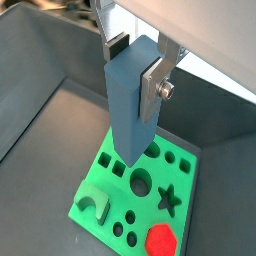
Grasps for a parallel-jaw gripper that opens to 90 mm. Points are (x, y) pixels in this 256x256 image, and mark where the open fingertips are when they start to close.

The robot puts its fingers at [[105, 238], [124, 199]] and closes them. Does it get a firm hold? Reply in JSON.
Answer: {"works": false, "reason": "misses"}

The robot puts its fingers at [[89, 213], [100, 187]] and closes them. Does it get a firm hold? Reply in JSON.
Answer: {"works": true}

